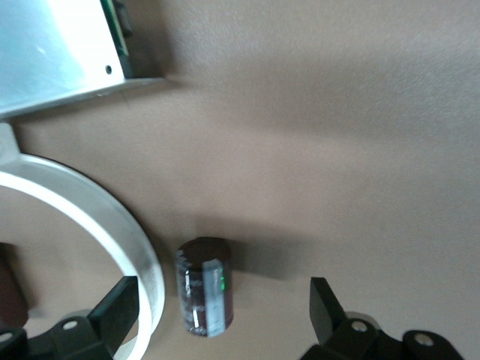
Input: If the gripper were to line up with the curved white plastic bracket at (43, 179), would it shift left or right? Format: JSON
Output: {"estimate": "left"}
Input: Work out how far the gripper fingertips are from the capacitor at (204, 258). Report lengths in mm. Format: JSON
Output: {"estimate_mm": 30}
